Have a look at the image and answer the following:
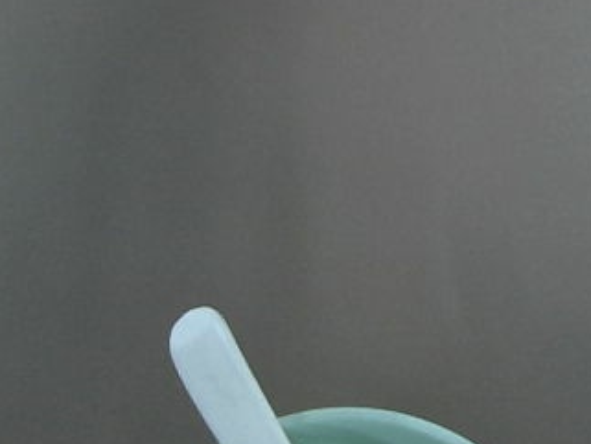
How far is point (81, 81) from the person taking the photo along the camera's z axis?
36.7 cm

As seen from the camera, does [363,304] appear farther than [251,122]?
No

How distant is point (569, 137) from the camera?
0.297m

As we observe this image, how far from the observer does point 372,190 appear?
311mm

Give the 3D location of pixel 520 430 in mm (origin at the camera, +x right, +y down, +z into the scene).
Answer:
(71, 66, 266)

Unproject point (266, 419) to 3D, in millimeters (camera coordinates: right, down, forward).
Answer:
(-7, 52, 230)

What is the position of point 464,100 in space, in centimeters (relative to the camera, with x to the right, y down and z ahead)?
(6.4, -4.6, 31.5)

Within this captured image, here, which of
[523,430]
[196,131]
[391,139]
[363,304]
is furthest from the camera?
[196,131]

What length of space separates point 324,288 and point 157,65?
0.125 m

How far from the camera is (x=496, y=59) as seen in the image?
31.7 cm

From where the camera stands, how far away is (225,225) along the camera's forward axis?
323 millimetres

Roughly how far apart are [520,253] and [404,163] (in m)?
0.055

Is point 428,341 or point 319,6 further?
point 319,6

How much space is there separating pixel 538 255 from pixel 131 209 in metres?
0.155

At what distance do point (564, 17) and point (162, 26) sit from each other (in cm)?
16.8

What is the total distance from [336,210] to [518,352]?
0.083 metres

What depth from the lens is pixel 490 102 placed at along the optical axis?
1.022 feet

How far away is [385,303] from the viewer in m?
0.294

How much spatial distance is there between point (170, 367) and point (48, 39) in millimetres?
162

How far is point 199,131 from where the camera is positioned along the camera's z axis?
0.342 m

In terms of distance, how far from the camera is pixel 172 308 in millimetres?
316

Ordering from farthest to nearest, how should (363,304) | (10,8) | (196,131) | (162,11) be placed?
(10,8)
(162,11)
(196,131)
(363,304)

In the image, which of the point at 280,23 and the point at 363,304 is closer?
the point at 363,304
